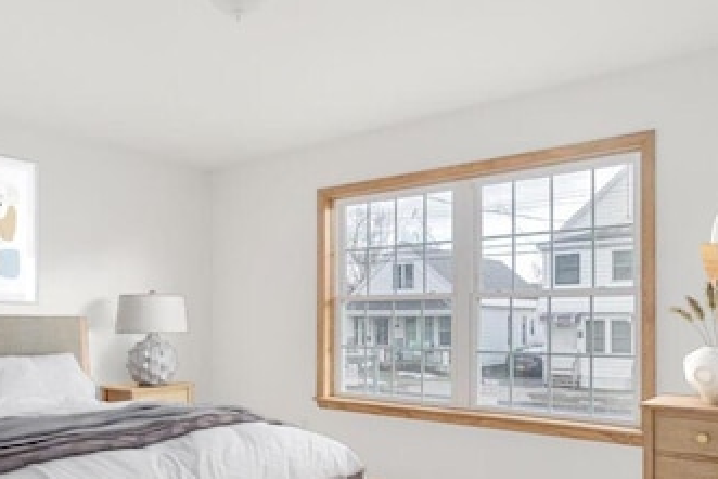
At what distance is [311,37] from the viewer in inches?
120

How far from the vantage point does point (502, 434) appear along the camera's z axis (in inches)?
152

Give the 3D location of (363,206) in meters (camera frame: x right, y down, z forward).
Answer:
(0.00, -0.21, 4.70)

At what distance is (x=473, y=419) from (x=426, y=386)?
1.46 ft

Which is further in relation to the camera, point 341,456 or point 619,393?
point 619,393

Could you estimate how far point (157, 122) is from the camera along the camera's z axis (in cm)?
412

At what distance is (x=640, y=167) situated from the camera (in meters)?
3.66

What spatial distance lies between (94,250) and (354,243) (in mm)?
1852

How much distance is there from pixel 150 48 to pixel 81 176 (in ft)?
5.48

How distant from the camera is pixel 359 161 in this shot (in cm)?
460

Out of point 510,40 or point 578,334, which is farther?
point 578,334

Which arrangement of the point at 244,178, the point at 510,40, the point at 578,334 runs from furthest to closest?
the point at 244,178
the point at 578,334
the point at 510,40

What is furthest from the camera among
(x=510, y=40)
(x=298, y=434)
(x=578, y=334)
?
(x=578, y=334)

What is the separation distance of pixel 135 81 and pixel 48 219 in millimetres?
1300

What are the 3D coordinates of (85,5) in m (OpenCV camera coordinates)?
(-1.12, -0.95, 2.62)

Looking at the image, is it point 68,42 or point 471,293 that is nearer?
point 68,42

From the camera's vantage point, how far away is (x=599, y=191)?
386 centimetres

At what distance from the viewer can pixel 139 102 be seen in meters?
3.75

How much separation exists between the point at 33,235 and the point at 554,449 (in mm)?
3405

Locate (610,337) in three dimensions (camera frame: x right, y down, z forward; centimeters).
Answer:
(132, 55, 374)

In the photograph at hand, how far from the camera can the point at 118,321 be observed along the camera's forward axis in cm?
419

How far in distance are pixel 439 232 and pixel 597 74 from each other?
4.00 feet

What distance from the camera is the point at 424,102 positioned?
4049mm
